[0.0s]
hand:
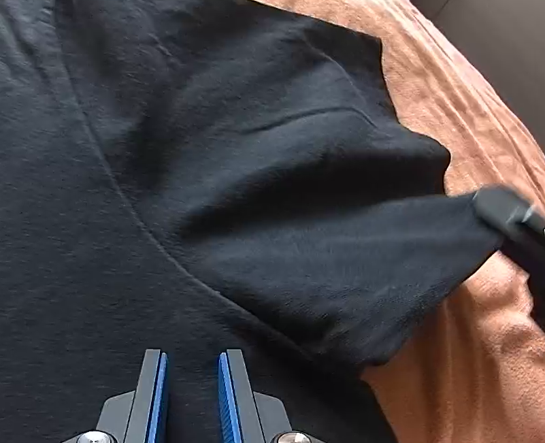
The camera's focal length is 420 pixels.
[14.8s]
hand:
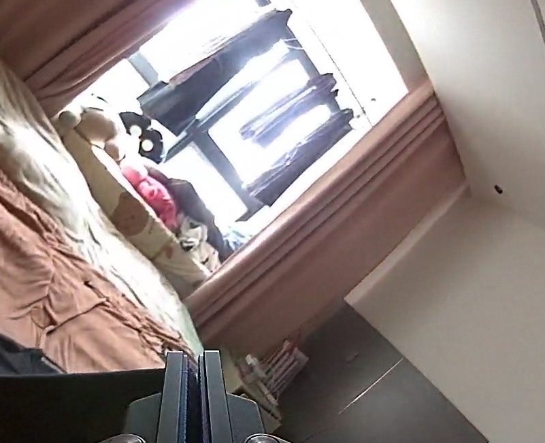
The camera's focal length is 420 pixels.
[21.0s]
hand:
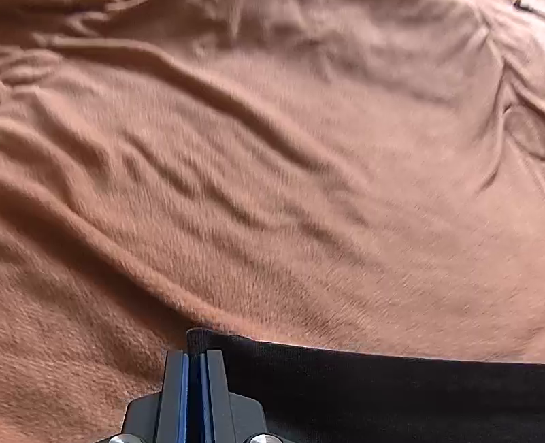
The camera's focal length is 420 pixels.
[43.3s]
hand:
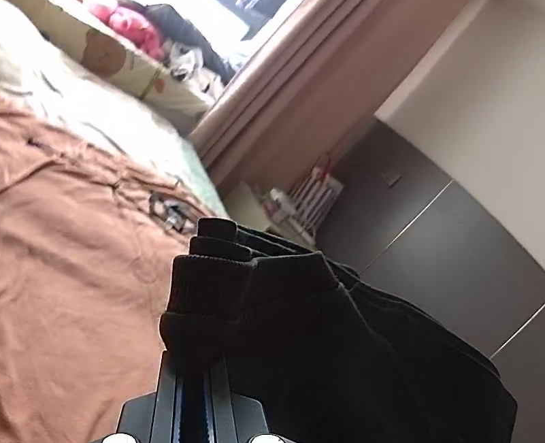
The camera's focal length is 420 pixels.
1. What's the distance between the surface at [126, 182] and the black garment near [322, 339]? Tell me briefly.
Looks like 92.7 cm.
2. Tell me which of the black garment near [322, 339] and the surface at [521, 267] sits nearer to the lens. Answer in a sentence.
The black garment near [322, 339] is in front.
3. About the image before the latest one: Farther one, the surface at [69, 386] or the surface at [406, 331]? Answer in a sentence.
That would be the surface at [406, 331].
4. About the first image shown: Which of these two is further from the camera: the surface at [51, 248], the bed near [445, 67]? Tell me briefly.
Probably the bed near [445, 67].
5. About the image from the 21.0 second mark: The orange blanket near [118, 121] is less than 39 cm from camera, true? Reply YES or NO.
YES.
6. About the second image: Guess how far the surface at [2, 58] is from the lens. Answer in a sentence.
Its depth is about 128.5 cm.
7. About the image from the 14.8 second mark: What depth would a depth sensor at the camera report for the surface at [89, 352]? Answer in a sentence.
It's about 81.8 cm away.
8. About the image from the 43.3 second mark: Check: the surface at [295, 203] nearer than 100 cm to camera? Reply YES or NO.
NO.
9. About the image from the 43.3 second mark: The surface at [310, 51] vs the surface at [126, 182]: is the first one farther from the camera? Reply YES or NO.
YES.
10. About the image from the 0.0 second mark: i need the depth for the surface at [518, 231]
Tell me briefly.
About 12.8 cm from the camera.
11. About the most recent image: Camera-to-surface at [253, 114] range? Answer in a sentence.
I'd estimate 180.3 cm.
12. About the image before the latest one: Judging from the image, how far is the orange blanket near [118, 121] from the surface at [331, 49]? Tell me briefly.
Roughly 16.7 cm in a straight line.
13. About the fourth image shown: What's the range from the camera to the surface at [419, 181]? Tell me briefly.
Close to 188.4 cm.
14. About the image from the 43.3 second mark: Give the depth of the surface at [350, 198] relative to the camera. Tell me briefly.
208.5 cm.
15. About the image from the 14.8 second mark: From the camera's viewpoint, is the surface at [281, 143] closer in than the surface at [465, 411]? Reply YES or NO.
NO.
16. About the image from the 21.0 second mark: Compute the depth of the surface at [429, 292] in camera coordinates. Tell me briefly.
Depth: 18.3 cm.
